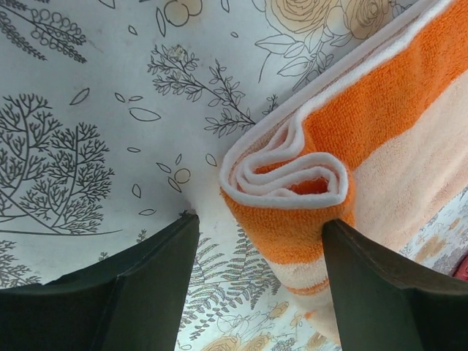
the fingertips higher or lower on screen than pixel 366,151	Lower.
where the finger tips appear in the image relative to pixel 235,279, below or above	Above.
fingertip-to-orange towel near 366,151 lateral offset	2.3 in to the right.
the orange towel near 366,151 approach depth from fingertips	1.5 in.
